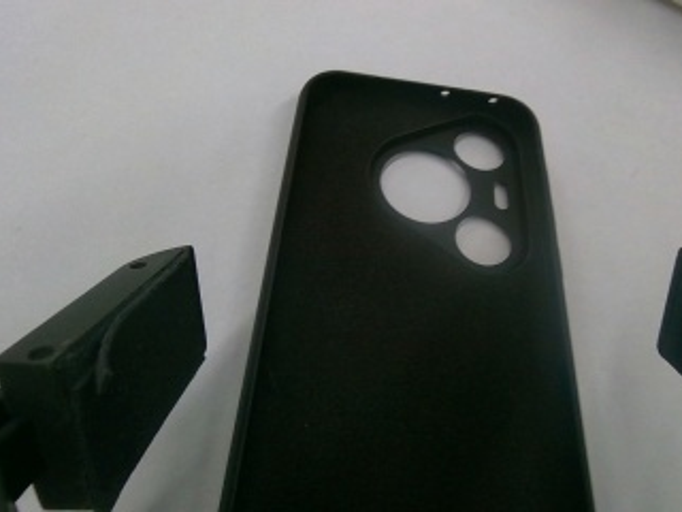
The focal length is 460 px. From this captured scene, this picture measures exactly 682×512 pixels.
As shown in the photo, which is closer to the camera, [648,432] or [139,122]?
[648,432]

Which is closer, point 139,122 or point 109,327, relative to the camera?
point 109,327

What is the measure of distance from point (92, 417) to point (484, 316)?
0.09 metres

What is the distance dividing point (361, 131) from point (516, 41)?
9.1 cm

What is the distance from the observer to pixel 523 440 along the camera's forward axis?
107mm

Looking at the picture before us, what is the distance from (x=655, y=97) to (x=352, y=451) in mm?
183

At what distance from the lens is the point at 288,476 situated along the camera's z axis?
10.1cm

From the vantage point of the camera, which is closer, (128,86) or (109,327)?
(109,327)

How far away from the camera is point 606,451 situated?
0.11 metres

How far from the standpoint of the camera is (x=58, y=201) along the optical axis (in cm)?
13.2

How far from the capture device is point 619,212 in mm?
147

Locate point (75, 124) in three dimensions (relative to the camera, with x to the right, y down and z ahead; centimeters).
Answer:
(-8.0, -4.0, 14.5)

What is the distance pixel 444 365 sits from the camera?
0.376 feet

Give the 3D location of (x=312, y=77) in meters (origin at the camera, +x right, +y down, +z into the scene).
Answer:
(-0.010, -0.063, 0.165)

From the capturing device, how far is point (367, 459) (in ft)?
0.34

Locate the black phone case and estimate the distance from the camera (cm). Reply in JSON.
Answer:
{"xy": [410, 321], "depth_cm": 12.0}

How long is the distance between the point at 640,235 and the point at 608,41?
4.08 inches

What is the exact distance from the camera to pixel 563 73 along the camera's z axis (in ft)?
0.59
